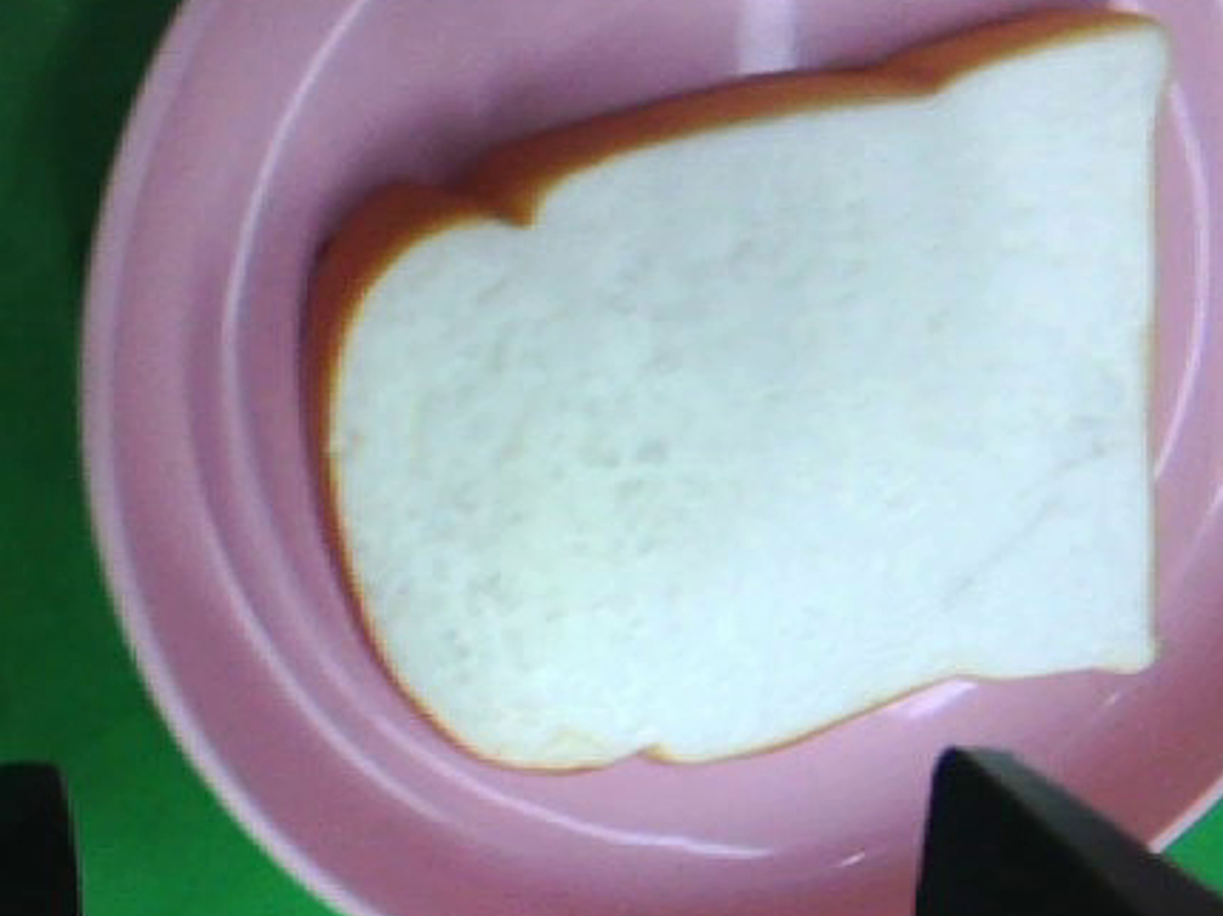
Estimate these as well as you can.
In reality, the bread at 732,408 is 125 millimetres wide.
